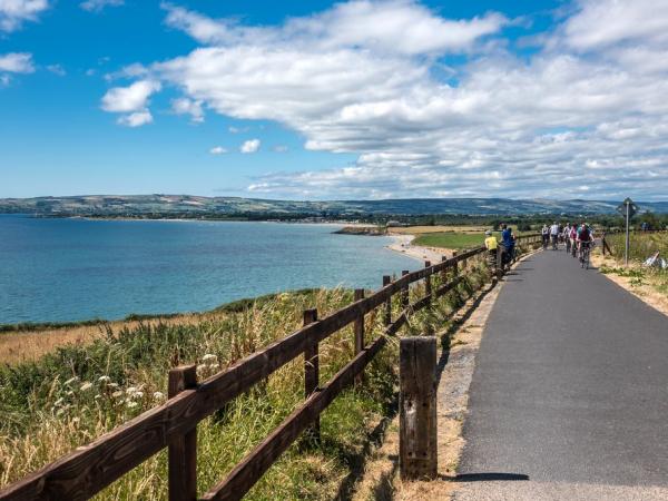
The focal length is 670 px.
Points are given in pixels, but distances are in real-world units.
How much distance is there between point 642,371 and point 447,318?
5117mm

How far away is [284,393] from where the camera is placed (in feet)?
21.4

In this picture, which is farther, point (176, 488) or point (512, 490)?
point (512, 490)

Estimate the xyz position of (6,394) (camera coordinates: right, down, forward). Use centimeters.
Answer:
(-443, 195, 904)

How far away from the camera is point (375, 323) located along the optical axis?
9656 mm

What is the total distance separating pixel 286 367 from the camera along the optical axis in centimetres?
695

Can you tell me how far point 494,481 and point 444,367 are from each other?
14.2ft

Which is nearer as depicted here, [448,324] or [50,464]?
[50,464]

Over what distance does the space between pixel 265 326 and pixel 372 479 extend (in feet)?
11.5

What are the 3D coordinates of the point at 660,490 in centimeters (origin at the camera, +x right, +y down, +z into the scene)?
(241, 177, 493)

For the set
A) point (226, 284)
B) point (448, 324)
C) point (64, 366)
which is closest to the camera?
point (64, 366)

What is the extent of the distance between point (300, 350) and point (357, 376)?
2.42 meters

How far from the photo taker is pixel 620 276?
24281 mm

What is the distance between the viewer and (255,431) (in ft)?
18.4

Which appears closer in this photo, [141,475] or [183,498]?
[183,498]

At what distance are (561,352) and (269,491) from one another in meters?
6.79

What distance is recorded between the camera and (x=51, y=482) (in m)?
2.31

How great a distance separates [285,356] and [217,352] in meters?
3.06

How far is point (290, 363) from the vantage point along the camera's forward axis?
7004mm

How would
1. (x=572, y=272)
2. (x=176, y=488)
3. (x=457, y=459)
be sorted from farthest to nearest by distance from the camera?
(x=572, y=272)
(x=457, y=459)
(x=176, y=488)

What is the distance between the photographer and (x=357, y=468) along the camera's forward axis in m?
5.66

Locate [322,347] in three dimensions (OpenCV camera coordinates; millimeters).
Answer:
(-137, 1139, 7820)

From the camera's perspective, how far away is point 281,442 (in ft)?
15.2
